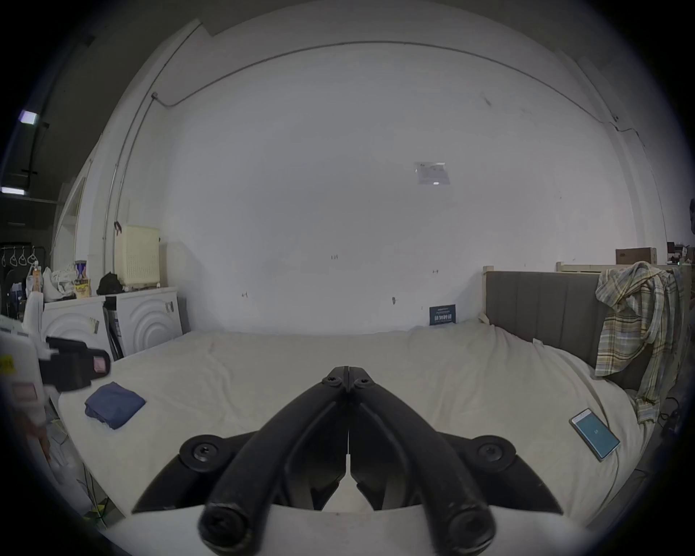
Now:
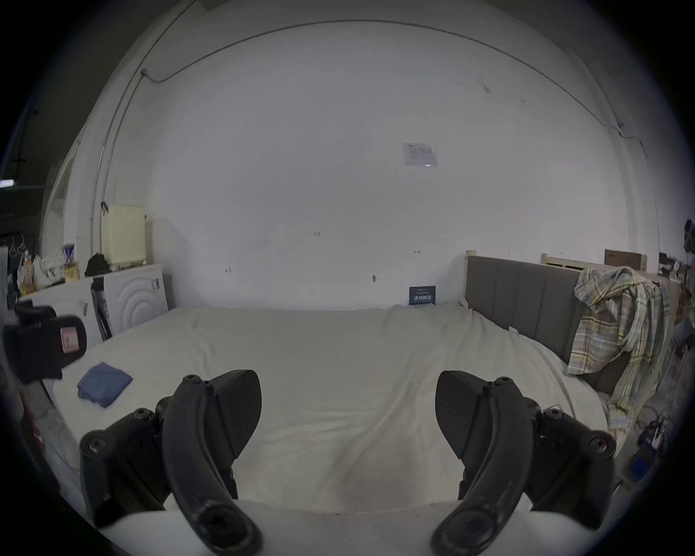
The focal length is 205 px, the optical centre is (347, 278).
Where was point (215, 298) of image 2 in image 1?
[231, 322]
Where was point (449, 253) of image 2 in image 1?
[467, 271]
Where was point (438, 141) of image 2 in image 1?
[448, 159]
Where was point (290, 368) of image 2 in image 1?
hidden
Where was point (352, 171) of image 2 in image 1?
[366, 194]
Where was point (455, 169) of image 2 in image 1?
[466, 186]
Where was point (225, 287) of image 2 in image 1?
[242, 312]
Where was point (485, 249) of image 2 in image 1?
[502, 263]
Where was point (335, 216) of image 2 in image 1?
[352, 239]
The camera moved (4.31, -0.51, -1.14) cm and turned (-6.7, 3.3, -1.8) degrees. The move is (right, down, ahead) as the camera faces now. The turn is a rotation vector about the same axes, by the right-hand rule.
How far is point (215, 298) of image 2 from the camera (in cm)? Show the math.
Match in image 1: (231, 322)
Lens distortion: too large to triangulate
Depth ≈ 130.6 cm
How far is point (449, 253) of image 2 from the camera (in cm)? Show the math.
Match in image 1: (467, 271)
Lens distortion: too large to triangulate
Depth ≈ 120.8 cm
